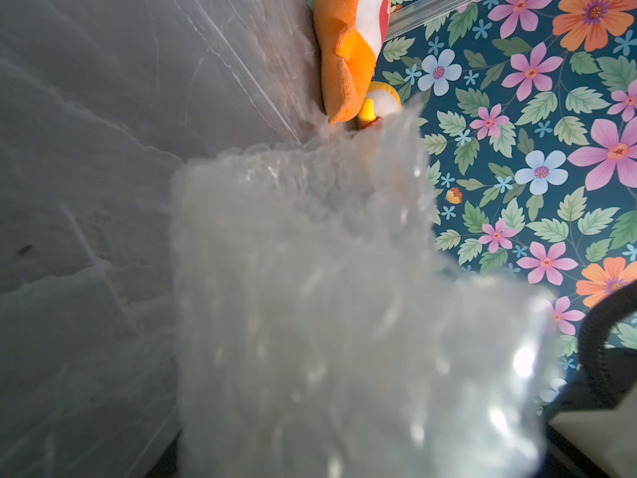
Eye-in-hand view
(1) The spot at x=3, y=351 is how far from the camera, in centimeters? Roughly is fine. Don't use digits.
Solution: seven centimetres
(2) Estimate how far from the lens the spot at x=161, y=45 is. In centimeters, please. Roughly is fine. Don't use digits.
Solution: thirteen centimetres
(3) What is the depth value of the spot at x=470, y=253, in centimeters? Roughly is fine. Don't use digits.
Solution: sixty-seven centimetres
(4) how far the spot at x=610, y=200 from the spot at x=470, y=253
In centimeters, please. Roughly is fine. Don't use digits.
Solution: twenty-seven centimetres
